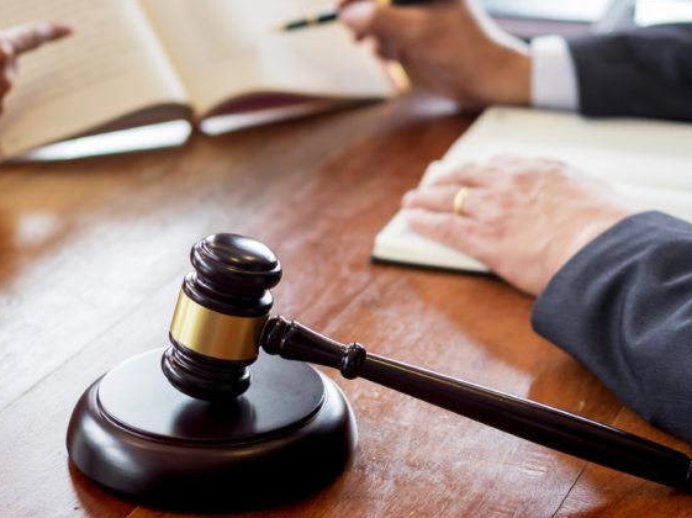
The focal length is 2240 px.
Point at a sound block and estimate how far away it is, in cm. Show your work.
Location: (211, 435)
Edge pixels: (67, 438), (354, 435)
Span in the image = sqrt((354 - 67)^2 + (438 - 435)^2) = 287 px
Physical span: about 11.8 cm
Depth = focal length * physical span / span in the image = 2240 * 11.8 / 287 = 92.1 cm
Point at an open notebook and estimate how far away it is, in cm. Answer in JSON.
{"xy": [619, 160], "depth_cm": 121.3}
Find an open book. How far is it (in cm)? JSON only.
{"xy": [132, 1], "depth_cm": 130.2}
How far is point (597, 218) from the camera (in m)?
1.054
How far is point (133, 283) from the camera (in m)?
1.080
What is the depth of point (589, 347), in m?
0.995
